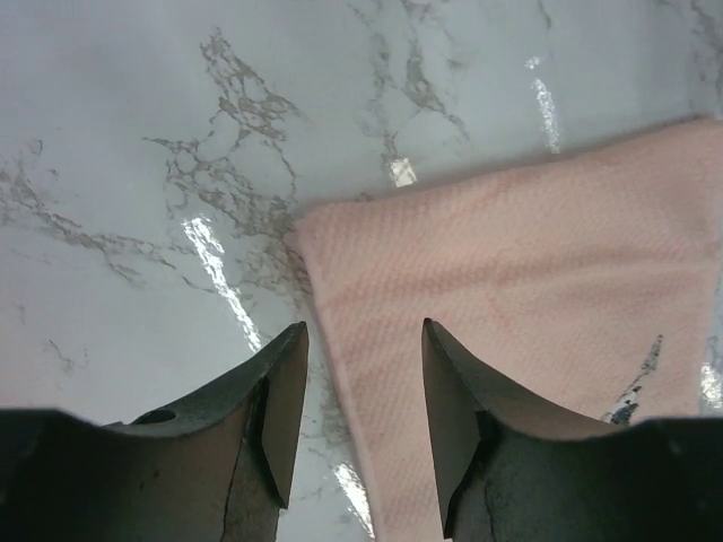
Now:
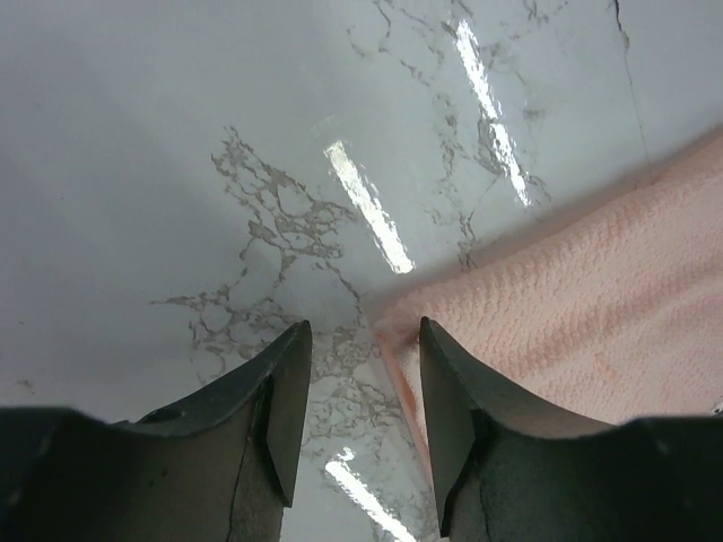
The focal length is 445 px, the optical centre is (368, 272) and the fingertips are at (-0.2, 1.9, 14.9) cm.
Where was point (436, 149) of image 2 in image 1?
[370, 75]
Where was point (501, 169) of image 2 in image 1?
[424, 103]
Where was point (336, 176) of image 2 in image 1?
[288, 78]
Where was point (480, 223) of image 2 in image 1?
[402, 143]
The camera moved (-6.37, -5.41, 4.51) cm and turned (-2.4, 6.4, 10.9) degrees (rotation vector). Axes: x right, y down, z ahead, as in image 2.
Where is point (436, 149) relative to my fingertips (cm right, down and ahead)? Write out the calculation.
Match in image 1: (370, 75)
Lens distortion: small
With the camera's turn undone = (370, 75) rotated by (2.4, -6.4, -10.9) degrees = (280, 58)
Parallax in x = 280 − 436 = -156 px
Pixels from centre = 280 − 368 = -88 px
Depth = (focal length × move right − pixels from centre × move ahead) ÷ parallax = (445 × (-6.37) − (-88) × 4.51) ÷ (-156) = (-2834.65 − (-396.88)) ÷ (-156) = -2437.77 ÷ (-156) = 15.6 cm
Right of the camera = (x − centre x) × depth ÷ focal length = (436 − 368) × 15.6 ÷ 445 = 2.4 cm
Down from the camera = (y − centre y) × depth ÷ focal length = (149 − 272) × 15.6 ÷ 445 = -4.3 cm
Offset = (right, down, depth) − fingertips = (2.4, -4.3, 15.6) − (-0.2, 1.9, 14.9) = (2.6, -6.2, 0.7) cm
Between the fingers? no
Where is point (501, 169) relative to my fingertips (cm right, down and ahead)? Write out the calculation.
Match in image 1: (424, 103)
Lens distortion: small
With the camera's turn undone = (424, 103) rotated by (2.4, -6.4, -10.9) degrees = (340, 79)
Parallax in x = 340 − 501 = -161 px
Pixels from centre = 340 − 368 = -28 px
Depth = (focal length × move right − pixels from centre × move ahead) ÷ parallax = (445 × (-6.37) − (-28) × 4.51) ÷ (-161) = (-2834.65 − (-126.28)) ÷ (-161) = -2708.37 ÷ (-161) = 16.8 cm
Right of the camera = (x − centre x) × depth ÷ focal length = (501 − 368) × 16.8 ÷ 445 = 5.0 cm
Down from the camera = (y − centre y) × depth ÷ focal length = (169 − 272) × 16.8 ÷ 445 = -3.9 cm
Offset = (right, down, depth) − fingertips = (5.0, -3.9, 16.8) − (-0.2, 1.9, 14.9) = (5.2, -5.8, 1.9) cm
Between the fingers? no
